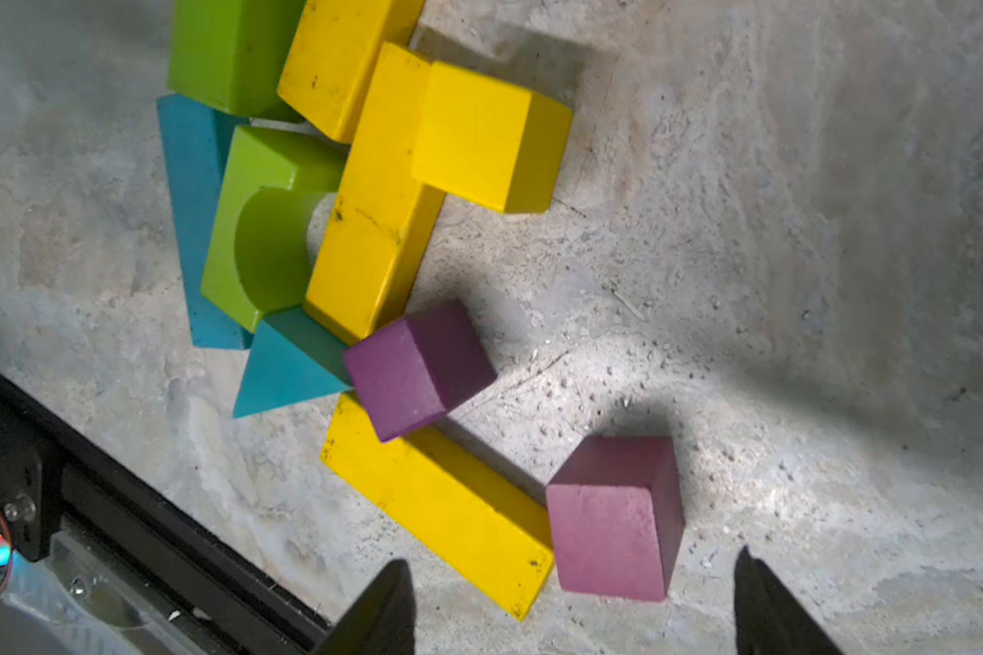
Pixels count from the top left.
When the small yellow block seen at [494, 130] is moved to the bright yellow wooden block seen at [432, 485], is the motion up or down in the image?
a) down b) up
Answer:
a)
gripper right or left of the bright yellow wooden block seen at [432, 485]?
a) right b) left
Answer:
a)
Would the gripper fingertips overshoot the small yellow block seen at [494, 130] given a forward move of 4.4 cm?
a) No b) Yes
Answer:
a)
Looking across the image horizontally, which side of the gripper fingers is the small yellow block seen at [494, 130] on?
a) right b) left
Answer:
b)
